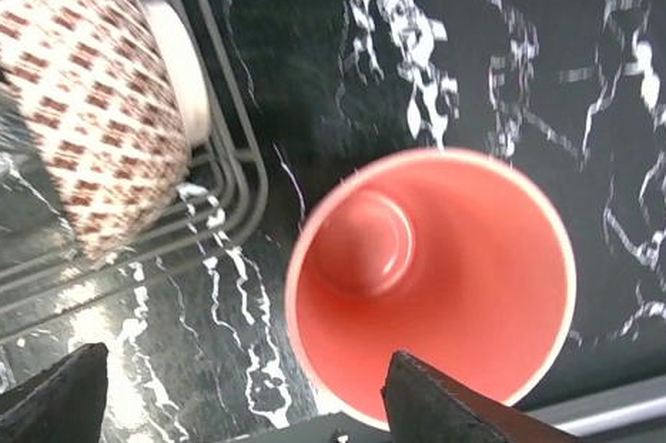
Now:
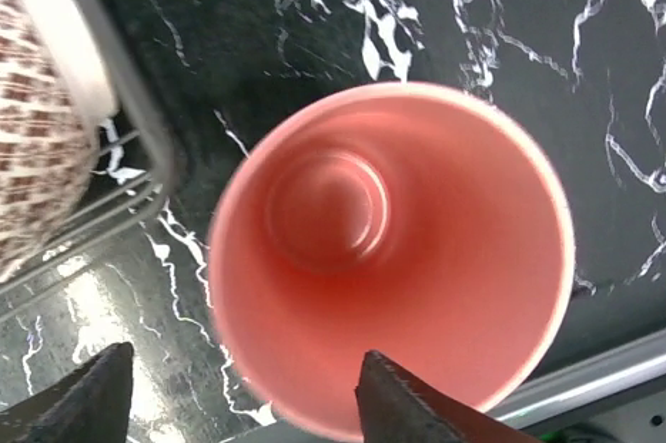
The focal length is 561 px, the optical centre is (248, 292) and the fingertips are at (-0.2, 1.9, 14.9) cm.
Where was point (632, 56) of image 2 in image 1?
[633, 146]
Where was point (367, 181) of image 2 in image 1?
[397, 222]
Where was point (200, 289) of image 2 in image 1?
[239, 298]
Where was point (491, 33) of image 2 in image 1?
[517, 111]
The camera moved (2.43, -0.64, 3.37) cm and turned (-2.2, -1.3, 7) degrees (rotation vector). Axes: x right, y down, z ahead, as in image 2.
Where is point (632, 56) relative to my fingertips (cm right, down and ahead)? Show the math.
Same point in image 1: (633, 146)
Lens distortion: too large to triangulate
Depth by eye ≈ 23.7 cm
Right of the camera ≈ 16.5 cm
Down from the camera ≈ -10.2 cm
From the fingertips = (right, down, depth) - fingertips = (16.5, -10.2, 23.7) - (-0.2, 1.9, 14.9) = (16.7, -12.1, 8.8) cm
If I closed now, would that point be between the fingertips? no
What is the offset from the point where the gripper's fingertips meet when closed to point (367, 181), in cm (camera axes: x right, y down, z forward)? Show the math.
Same point in image 1: (397, 222)
Lens distortion: small
Without the rotation = (397, 222) rotated by (2.2, 1.3, -7) degrees = (401, 181)
Disparity in x = 401 - 367 = 34 px
Pixels from centre = 401 - 248 = 153 px
Depth = (focal length · move right - pixels from centre · move ahead) / disparity = (561 · 2.43 - 153 · 3.37) / 34 = (1363.23 - 515.61) / 34 = 847.62 / 34 = 24.9 cm
Right of the camera = (x - centre x) · depth / focal length = (367 - 248) · 24.9 / 561 = 5.3 cm
Down from the camera = (y - centre y) · depth / focal length = (181 - 292) · 24.9 / 561 = -4.9 cm
From the fingertips = (right, down, depth) - fingertips = (5.3, -4.9, 24.9) - (-0.2, 1.9, 14.9) = (5.5, -6.8, 10.0) cm
If I closed now, would that point be between the fingertips? no
